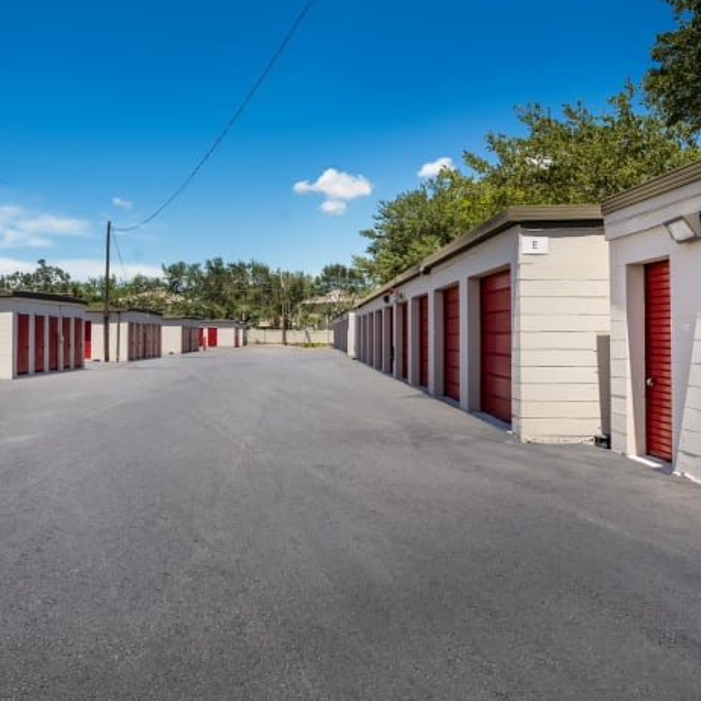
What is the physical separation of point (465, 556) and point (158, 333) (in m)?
44.5

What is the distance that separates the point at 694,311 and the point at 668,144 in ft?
77.7

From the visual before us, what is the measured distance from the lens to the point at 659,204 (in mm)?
6984

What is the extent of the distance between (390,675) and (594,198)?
26431 mm

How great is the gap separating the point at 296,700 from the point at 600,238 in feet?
25.9

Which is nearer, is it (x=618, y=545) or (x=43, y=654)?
(x=43, y=654)

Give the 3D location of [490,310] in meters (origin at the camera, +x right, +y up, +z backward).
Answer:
(2.64, 0.77, -11.52)

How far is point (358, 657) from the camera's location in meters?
2.93

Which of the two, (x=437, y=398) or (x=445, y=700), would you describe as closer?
(x=445, y=700)

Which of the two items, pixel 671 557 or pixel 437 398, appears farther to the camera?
pixel 437 398

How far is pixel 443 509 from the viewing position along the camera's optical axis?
542cm

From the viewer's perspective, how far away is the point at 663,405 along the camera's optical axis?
7381mm

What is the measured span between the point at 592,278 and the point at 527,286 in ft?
3.04

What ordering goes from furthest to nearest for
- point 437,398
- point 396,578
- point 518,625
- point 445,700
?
point 437,398
point 396,578
point 518,625
point 445,700

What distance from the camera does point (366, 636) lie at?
313 centimetres

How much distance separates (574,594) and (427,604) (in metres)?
0.88

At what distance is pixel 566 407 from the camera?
893cm

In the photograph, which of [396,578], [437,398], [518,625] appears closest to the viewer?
[518,625]

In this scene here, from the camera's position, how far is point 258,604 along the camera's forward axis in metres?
3.49

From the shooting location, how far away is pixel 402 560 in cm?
415

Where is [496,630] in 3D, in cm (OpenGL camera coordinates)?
(74, -141, -320)

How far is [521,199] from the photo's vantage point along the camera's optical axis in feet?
90.5

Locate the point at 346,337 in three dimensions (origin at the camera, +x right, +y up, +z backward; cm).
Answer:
(-31, 112, -4977)
